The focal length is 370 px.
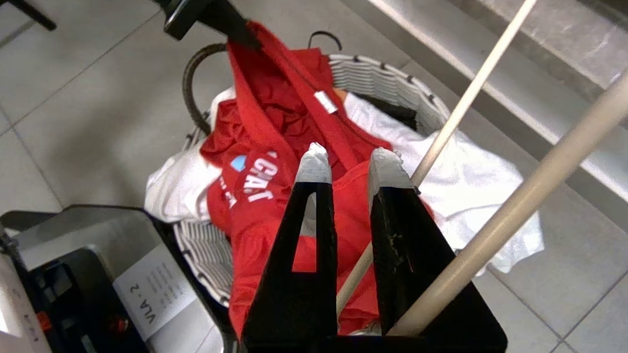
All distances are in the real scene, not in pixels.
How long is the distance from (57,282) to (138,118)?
1.474ft

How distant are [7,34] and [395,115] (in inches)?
46.17

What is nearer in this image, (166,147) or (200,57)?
(200,57)

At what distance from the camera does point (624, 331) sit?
63.0cm

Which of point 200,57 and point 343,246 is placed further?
point 200,57

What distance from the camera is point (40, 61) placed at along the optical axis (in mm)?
1015

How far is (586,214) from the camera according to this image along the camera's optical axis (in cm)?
68.9

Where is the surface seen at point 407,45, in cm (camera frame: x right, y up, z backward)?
(20.5, 28.7, -81.1)

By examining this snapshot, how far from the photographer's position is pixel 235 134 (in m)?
0.449

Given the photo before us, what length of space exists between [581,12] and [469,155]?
1.047 ft

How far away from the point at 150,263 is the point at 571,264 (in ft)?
2.373

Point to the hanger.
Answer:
[465,106]

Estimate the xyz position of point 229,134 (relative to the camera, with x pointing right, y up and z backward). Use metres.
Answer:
(-0.104, 0.053, -0.462)

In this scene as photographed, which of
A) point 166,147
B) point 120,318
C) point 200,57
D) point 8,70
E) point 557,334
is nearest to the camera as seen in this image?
point 200,57

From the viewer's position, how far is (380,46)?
85.0 cm

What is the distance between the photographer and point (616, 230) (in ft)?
2.200

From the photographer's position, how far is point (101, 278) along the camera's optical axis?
558 mm

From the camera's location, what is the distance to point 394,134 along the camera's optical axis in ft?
1.430
